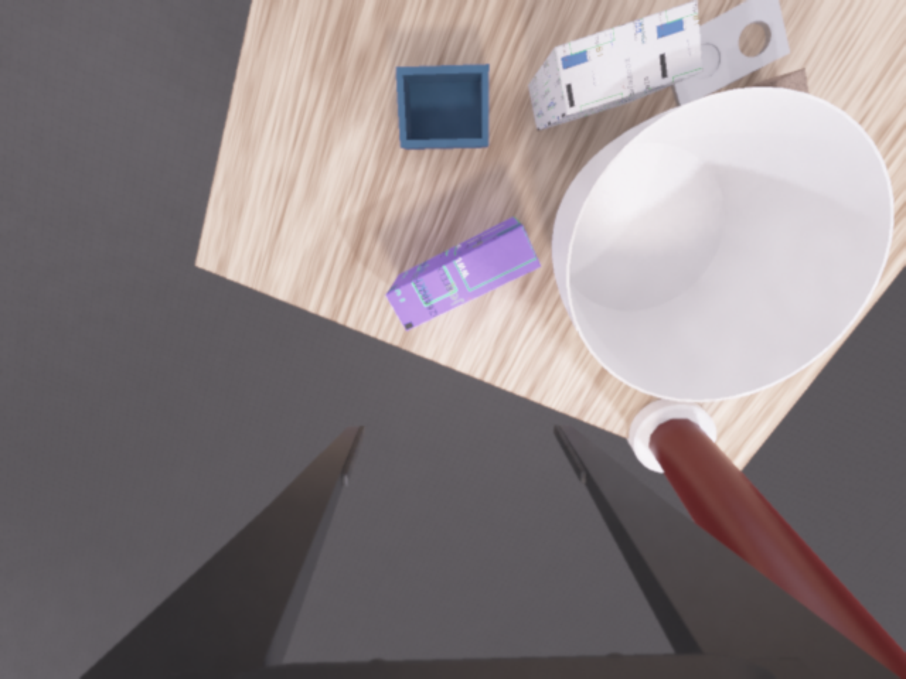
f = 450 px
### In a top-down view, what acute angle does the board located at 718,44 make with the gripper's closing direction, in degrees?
27

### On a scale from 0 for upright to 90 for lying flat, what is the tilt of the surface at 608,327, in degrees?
11

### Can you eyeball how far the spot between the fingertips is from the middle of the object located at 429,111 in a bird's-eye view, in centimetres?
14.3

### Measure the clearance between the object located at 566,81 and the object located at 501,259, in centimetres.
7.8

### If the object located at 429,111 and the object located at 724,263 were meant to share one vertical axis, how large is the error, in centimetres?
21.7

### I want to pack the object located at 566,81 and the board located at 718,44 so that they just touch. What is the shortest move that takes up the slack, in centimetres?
3.0

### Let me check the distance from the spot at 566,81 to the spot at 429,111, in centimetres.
16.4

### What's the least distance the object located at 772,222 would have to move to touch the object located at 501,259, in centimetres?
1.0

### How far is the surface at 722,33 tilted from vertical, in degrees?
90

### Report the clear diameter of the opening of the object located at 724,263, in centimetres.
20.1

